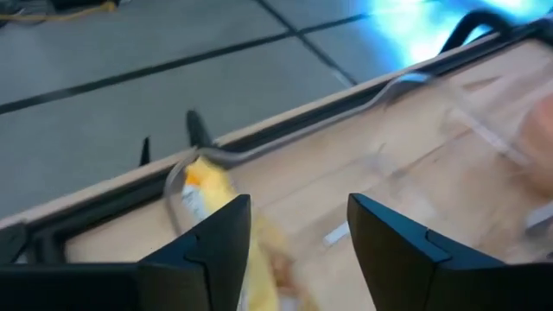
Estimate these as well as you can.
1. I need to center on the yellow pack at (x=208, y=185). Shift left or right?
Left.
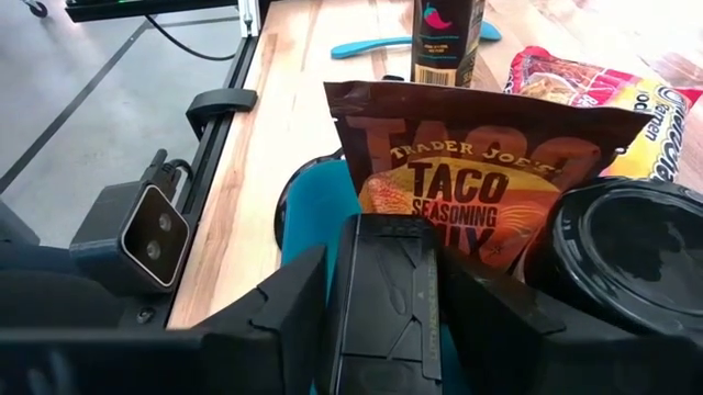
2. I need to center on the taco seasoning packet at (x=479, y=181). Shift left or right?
Right.
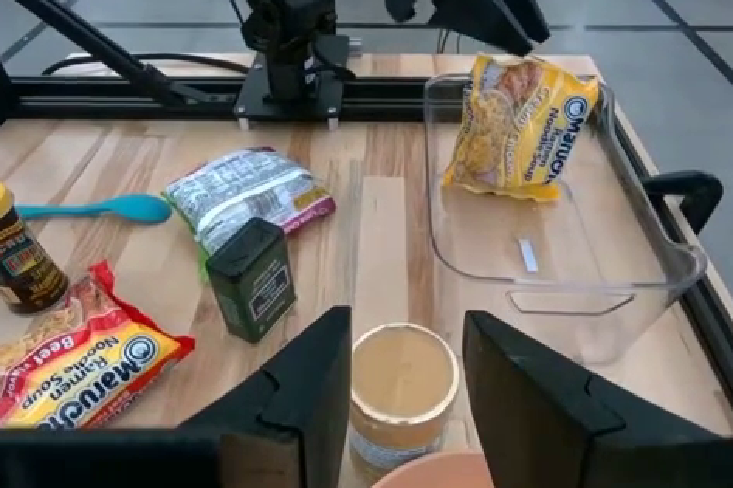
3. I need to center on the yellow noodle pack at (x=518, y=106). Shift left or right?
Right.
